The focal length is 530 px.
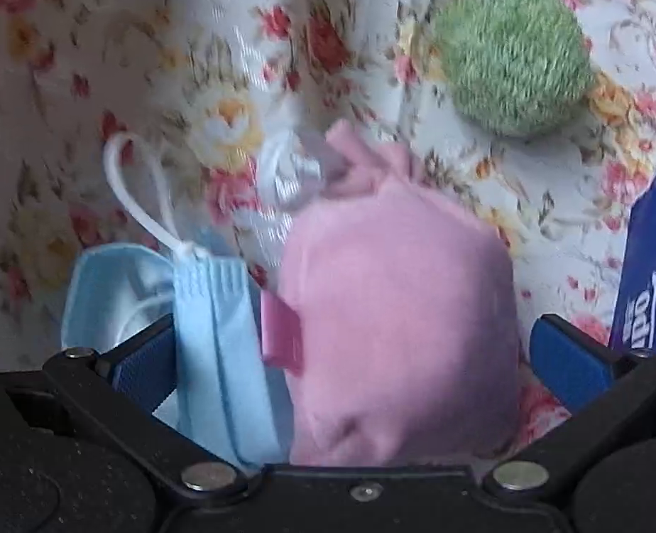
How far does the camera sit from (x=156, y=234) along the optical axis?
162 millimetres

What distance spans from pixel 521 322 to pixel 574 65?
0.297 feet

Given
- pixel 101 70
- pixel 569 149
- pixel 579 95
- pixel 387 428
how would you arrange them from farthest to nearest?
pixel 569 149, pixel 579 95, pixel 101 70, pixel 387 428

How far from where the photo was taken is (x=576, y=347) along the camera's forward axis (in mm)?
105

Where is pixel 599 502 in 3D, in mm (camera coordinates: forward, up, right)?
(53, -29, 31)

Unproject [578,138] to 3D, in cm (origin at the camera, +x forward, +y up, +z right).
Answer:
(19.3, 5.0, 10.1)

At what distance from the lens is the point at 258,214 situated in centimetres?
17.0

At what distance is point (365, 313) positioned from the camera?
11.7cm

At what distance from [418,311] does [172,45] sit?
0.12 meters

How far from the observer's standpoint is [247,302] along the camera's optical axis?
12.1 centimetres

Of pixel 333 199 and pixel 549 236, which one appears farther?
pixel 549 236

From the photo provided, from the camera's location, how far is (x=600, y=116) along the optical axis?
195 millimetres

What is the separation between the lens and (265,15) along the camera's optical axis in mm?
159

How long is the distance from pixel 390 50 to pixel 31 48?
0.14m

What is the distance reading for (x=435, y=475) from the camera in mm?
64

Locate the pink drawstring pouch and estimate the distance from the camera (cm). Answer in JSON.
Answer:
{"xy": [398, 302], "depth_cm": 11.7}

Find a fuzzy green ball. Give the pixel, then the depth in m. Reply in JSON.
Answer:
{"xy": [512, 60], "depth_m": 0.159}

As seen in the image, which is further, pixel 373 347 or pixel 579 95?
pixel 579 95

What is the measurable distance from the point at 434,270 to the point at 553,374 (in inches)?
1.50
